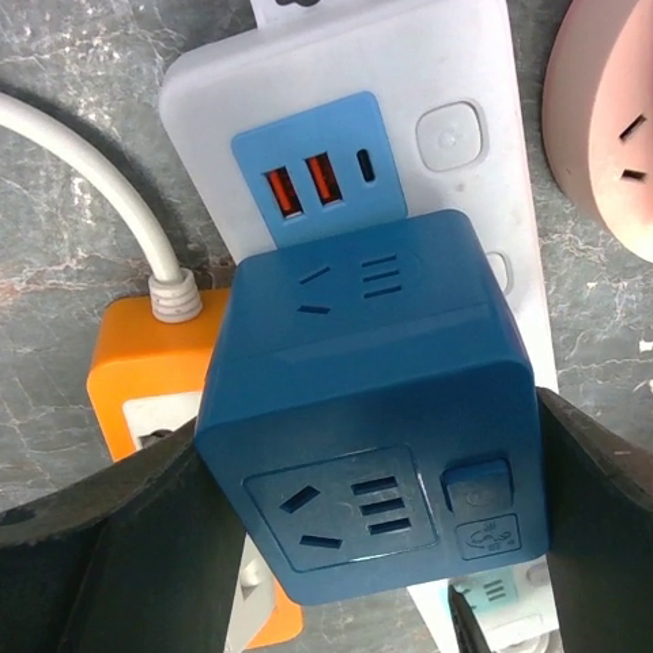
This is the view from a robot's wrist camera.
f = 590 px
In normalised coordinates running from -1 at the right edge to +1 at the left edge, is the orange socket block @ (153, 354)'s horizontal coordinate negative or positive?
Positive
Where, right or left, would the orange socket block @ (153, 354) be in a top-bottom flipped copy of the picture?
Left
